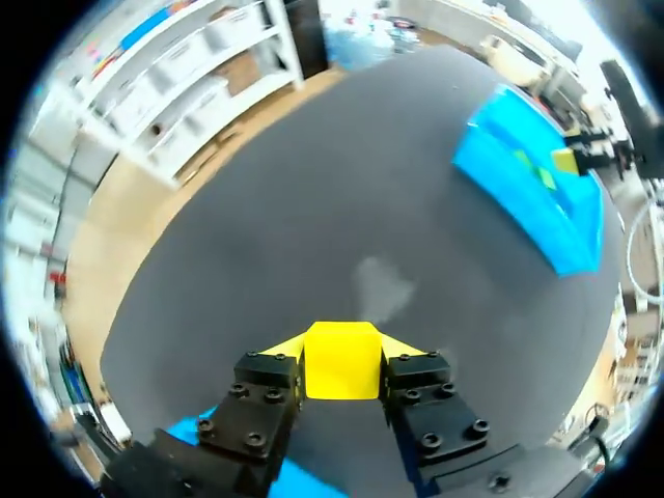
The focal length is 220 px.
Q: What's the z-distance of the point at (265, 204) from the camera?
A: Approx. 0.229m
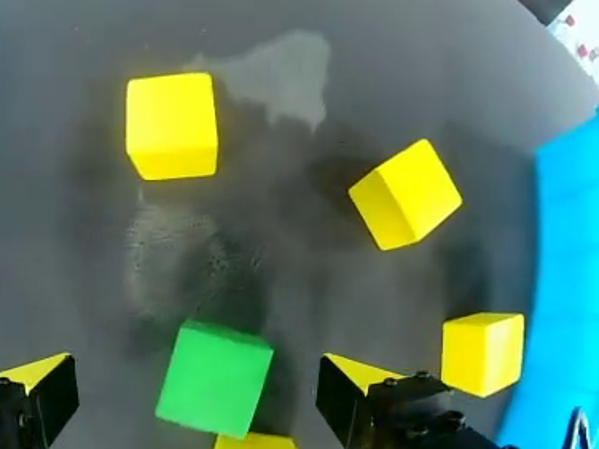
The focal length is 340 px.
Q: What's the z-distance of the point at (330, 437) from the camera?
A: Approx. 0.119m
